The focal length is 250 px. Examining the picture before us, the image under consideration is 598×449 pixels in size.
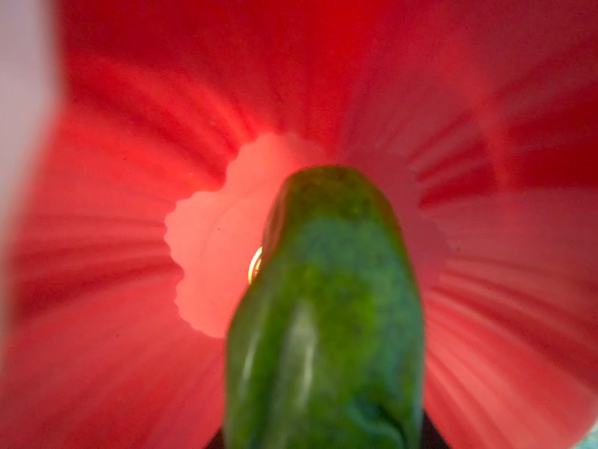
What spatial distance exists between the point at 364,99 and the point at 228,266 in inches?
3.54

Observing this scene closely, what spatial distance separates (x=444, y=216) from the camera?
0.341 feet

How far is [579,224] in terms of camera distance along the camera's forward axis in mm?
73

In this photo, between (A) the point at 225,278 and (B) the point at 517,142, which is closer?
(B) the point at 517,142

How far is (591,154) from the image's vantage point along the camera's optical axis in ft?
0.191

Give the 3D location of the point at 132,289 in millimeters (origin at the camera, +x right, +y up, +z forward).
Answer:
(-72, -26, 117)

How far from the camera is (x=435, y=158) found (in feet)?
0.290

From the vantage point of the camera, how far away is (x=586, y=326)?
0.085m

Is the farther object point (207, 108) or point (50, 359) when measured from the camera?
point (50, 359)

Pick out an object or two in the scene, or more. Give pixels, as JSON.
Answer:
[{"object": "oblong fruit", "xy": [327, 311]}]

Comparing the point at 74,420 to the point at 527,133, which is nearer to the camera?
the point at 527,133

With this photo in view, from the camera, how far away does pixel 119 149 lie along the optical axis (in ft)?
0.265

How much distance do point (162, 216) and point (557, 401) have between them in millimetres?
181

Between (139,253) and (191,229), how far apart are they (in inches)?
0.89

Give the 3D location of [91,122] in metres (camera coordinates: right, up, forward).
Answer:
(-0.054, 0.025, 0.071)

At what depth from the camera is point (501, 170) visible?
7.9cm

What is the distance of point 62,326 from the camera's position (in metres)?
0.105

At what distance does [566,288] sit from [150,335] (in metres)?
0.180
